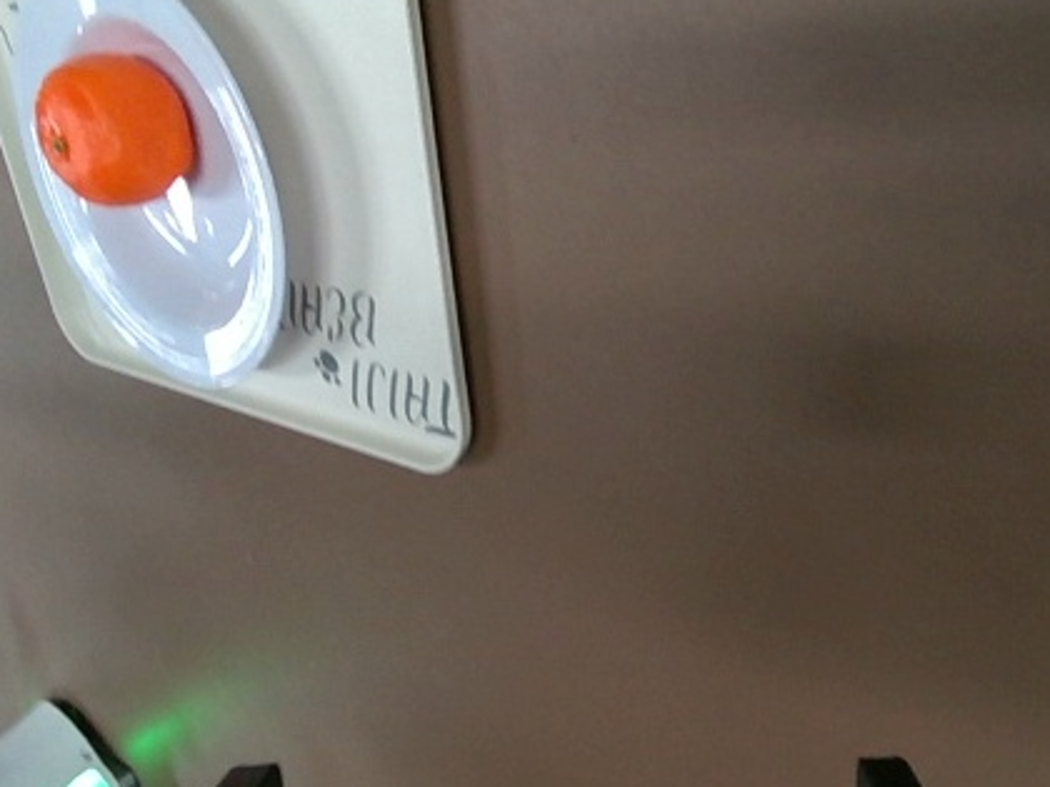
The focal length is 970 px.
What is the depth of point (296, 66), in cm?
44.0
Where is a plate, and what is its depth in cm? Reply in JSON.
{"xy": [208, 268], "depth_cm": 54.4}
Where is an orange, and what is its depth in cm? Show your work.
Pixel: (116, 126)
Opposite edges: (45, 151), (185, 105)
Size in pixels = sqrt((185 - 45)^2 + (151 - 105)^2) = 147 px
Real size: about 6.9 cm
Distance = focal length * real size / size in pixels = 970 * 6.9 / 147 = 45.5 cm
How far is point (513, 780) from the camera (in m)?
0.577
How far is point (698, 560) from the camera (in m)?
0.422
